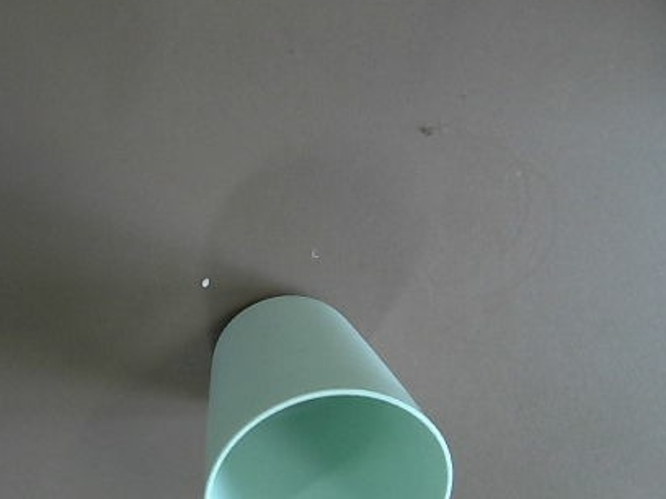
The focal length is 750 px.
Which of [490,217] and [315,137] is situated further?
[490,217]

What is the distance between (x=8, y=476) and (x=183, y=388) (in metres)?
0.08

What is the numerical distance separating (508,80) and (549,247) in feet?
0.23

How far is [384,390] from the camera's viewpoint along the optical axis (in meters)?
0.22

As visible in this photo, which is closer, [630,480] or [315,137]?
[315,137]

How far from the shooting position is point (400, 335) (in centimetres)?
30.5

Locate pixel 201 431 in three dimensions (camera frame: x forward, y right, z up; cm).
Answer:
(30.2, -5.4, -7.5)

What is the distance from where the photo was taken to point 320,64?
0.838 feet

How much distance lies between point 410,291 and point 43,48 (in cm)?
15.8

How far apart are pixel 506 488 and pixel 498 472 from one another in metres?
0.01

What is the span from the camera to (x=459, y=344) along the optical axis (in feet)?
1.03

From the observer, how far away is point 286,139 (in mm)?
263

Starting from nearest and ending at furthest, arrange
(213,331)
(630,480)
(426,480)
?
(426,480), (213,331), (630,480)

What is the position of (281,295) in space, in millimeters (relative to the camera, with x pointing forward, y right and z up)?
(286, -20, -18)

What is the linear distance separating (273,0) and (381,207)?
8.2 centimetres

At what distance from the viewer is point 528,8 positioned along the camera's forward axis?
26.4 centimetres

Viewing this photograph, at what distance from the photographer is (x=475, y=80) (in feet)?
0.89

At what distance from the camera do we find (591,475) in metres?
0.36

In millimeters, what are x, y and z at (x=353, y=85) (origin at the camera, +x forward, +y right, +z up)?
(261, 7, 55)

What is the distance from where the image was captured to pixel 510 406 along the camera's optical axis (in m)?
0.33

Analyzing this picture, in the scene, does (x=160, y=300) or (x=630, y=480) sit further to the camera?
(x=630, y=480)

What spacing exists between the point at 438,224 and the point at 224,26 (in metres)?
0.11

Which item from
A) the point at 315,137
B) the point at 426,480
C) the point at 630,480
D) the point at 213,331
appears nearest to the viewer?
the point at 426,480
